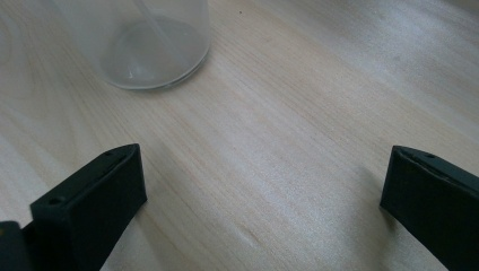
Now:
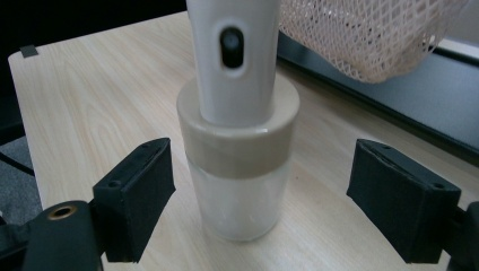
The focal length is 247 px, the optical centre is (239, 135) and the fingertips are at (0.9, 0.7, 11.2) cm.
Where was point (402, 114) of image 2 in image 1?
out of view
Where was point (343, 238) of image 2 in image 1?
[300, 80]
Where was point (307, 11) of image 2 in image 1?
out of view
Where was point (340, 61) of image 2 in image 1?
out of view
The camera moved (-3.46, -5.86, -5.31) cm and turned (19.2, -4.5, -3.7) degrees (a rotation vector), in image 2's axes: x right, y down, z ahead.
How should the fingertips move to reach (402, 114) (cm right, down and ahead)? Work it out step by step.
Match in image 1: out of view, so can't triangulate
Estimated depth: about 25.0 cm
Right of the camera: about 16.8 cm
Down from the camera: about -2.1 cm
Offset = (right, down, depth) - fingertips = (16.8, -2.1, 25.0) - (0.9, 0.7, 11.2) = (15.9, -2.8, 13.8) cm
Is that point where the fingertips would close? no
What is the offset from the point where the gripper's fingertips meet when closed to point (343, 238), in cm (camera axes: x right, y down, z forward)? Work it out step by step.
Match in image 1: (300, 80)
Lens distortion: small
With the camera's turn undone = (300, 80) rotated by (-19.2, 4.5, 3.7) degrees = (321, 168)
Parallax in y = 168 - 238 = -70 px
Pixels from centre = 168 - 135 = 33 px
Depth = (focal length * move down - pixels from centre * move ahead) / parallax = (247 * (-5.86) - 33 * (-5.31)) / (-70) = (-1447.42 - (-175.23)) / (-70) = -1272.19 / (-70) = 18.2 cm
Right of the camera: about 7.9 cm
Down from the camera: about 7.8 cm
Offset = (right, down, depth) - fingertips = (7.9, 7.8, 18.2) - (0.9, 0.7, 11.2) = (7.0, 7.1, 7.0) cm
Is that point where the fingertips would close? no
